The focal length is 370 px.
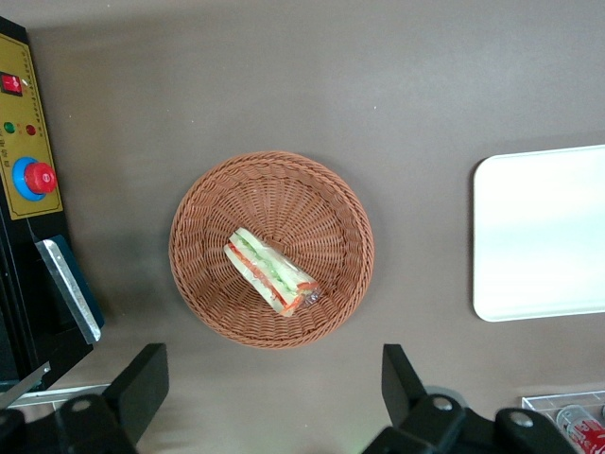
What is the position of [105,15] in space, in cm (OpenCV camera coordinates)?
(-27.8, -30.2, 50.8)

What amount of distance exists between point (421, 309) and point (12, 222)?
58.5 centimetres

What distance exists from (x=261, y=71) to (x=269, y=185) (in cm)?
16.2

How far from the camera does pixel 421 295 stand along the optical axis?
59.2cm

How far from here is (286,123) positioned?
0.536 m

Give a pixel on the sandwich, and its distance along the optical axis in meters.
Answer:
(271, 271), 0.490 meters

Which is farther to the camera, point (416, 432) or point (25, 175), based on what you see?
point (25, 175)

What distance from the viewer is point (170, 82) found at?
52.6cm

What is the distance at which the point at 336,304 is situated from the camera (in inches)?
21.95

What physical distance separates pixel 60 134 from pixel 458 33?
1.951 feet

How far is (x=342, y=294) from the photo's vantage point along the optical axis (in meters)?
0.554

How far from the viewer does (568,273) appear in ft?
1.896

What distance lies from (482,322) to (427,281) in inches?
4.67

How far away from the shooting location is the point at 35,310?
0.469 meters

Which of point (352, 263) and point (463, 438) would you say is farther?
point (352, 263)

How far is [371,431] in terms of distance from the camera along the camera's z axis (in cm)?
65.1

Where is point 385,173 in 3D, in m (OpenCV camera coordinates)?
(0.120, -0.087, 0.549)
